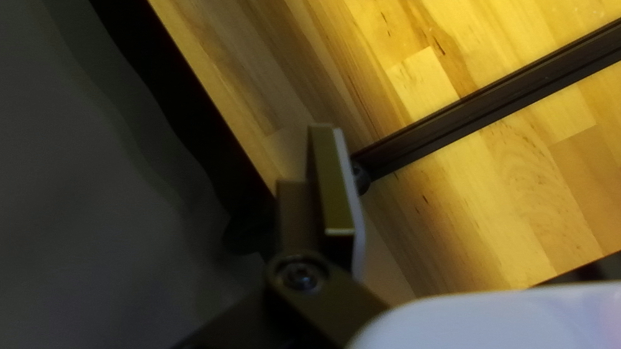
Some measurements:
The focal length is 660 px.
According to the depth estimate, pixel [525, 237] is 20 inches from the camera.
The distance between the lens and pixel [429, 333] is 3 inches.
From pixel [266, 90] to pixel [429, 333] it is 16 inches.
